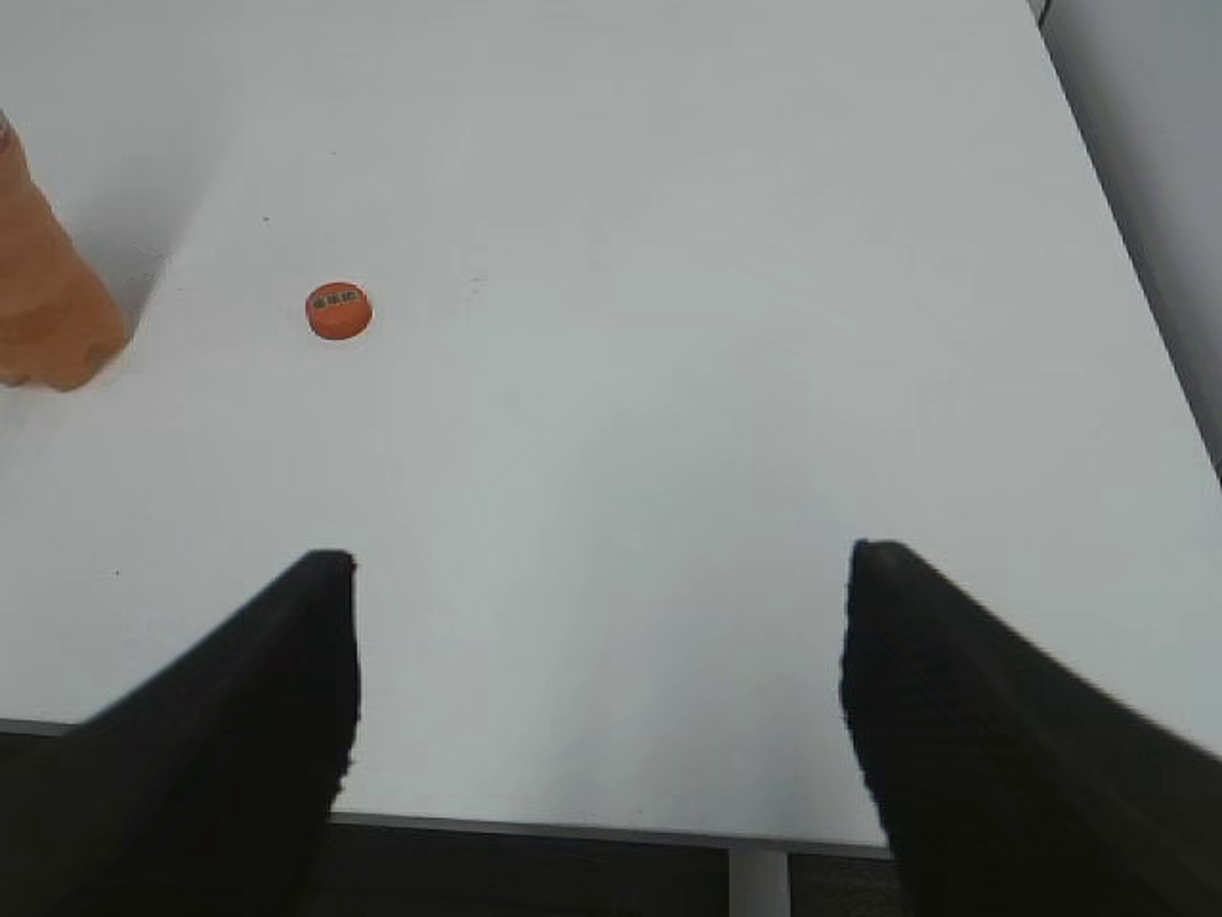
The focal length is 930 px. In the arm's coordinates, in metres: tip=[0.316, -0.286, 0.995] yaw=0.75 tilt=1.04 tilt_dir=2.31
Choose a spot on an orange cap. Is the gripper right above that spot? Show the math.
Orange cap: pixel (337, 306)
Going straight down, the gripper lands at: (585, 908)
Error right in the picture ≈ -0.121 m
Error up in the picture ≈ 0.260 m
Picture right, in the arm's axes = (cos(yaw), sin(yaw)) = (cos(0.75), sin(0.75)) = (0.732, 0.682)
Picture up, in the arm's axes = (-sin(yaw), cos(yaw)) = (-0.682, 0.732)
Move = error right · picture right + error up · picture up = -0.121 · (0.732, 0.682) + 0.260 · (-0.682, 0.732) = (-0.266, 0.108) m
Goal = tip + move = (0.316, -0.286) + (-0.266, 0.108) = (0.050, -0.178) m
Length of the move = √((-0.266)² + 0.108²) = 0.287 m
Lined up (within 0.02 m)? 0.287 ≥ 0.02, so no
